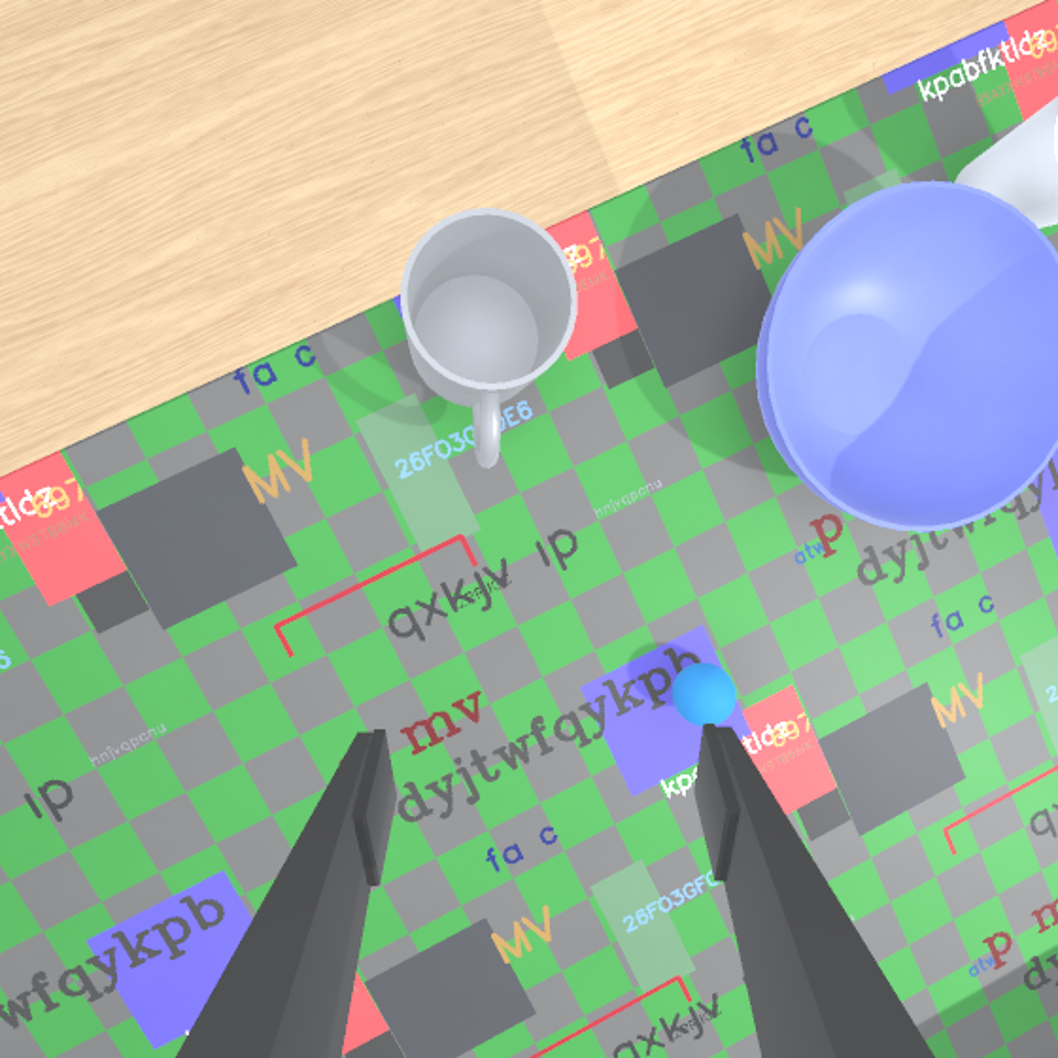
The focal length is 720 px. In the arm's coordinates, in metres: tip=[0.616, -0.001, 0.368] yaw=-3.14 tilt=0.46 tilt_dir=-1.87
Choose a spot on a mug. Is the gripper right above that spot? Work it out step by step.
Mug: at (486, 312)
Where the gripper would land: (465, 546)
Gap right in the picture ≈ 0.017 m
Gap up in the picture ≈ 0.142 m
Picture right, in the arm's axes = (cos(yaw), sin(yaw)) = (cos(-3.14), sin(-3.14)) = (-1.000, -0.002)
Picture up, in the arm's axes = (-sin(yaw), cos(yaw)) = (0.002, -1.000)
Move = gap right × picture right + gap up × picture up = 0.017 × (-1.000, -0.002) + 0.142 × (0.002, -1.000) = (-0.017, -0.142) m
New position = tip + move = (0.616, -0.001) + (-0.017, -0.142) = (0.599, -0.143) m
Length of the move = √((-0.017)² + (-0.142)²) = 0.143 m
Lined up (within 0.02 m)? 0.143 ≥ 0.02, so no
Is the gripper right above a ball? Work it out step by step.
Ball: at (703, 694)
Where the gripper would land: (465, 546)
Gap right in the picture ≈ 0.141 m
Gap up in the picture ≈ -0.092 m
Picture right, in the arm's axes = (cos(yaw), sin(yaw)) = (cos(-3.14), sin(-3.14)) = (-1.000, -0.002)
Picture up, in the arm's axes = (-sin(yaw), cos(yaw)) = (0.002, -1.000)
Move = gap right × picture right + gap up × picture up = 0.141 × (-1.000, -0.002) + (-0.092) × (0.002, -1.000) = (-0.141, 0.092) m
New position = tip + move = (0.616, -0.001) + (-0.141, 0.092) = (0.475, 0.091) m
Length of the move = √((-0.141)² + 0.092²) = 0.168 m
Lined up (within 0.02 m)? 0.168 ≥ 0.02, so no
